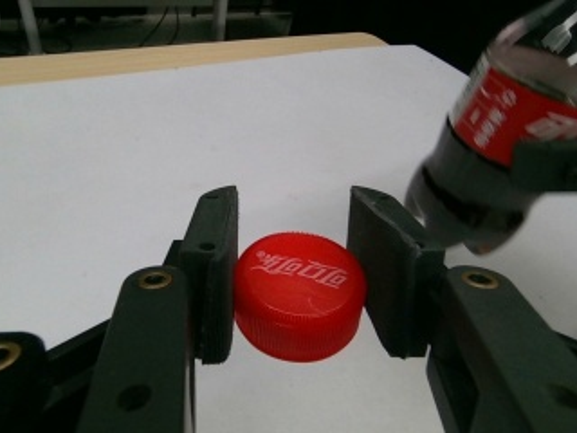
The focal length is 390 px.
(1) Quick one: the surface at (377, 128) or the surface at (163, 36), which is farther out from the camera?
A. the surface at (163, 36) B. the surface at (377, 128)
Solution: A.
(2) I'd like the distance from the camera to the surface at (285, 91).
A. 0.429 m B. 0.623 m
Solution: A.
(3) What's the depth to the surface at (9, 249)?
A. 0.106 m B. 0.223 m
Solution: B.
(4) Distance, the surface at (336, 390) to the surface at (163, 36)?
A. 1.893 m B. 0.962 m C. 7.325 m D. 3.724 m
Solution: A.
(5) Tell me the distance between the camera and the surface at (336, 390).
A. 1.759 m B. 0.427 m C. 0.210 m D. 0.866 m
Solution: C.
(6) What distance is the surface at (309, 410) from the camera at?
A. 0.333 m B. 0.200 m
Solution: B.
